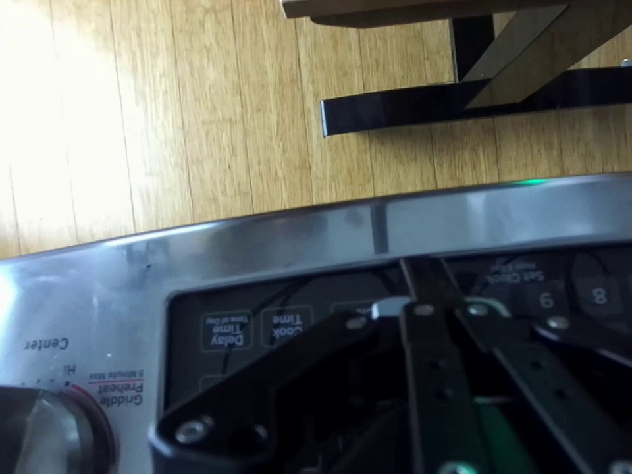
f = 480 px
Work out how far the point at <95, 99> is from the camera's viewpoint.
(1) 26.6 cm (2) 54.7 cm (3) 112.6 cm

(3) 112.6 cm

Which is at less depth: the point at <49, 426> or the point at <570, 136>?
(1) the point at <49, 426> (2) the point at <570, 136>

(1) the point at <49, 426>

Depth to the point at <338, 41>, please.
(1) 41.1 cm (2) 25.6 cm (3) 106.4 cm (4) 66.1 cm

(3) 106.4 cm

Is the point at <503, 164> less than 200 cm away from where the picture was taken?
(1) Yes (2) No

(1) Yes

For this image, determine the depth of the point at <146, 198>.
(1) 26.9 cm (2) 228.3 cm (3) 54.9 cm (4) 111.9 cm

(4) 111.9 cm

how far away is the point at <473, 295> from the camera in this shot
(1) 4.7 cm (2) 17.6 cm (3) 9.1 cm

(2) 17.6 cm

